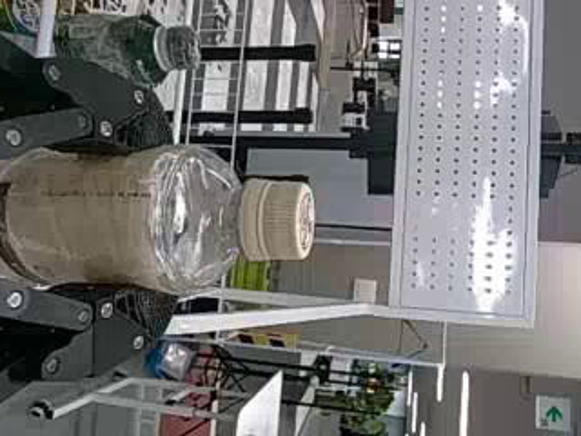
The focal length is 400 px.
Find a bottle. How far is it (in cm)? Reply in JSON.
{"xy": [138, 49], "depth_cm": 37.2}
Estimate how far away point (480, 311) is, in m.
0.528
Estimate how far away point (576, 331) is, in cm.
195.0
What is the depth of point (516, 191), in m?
0.532
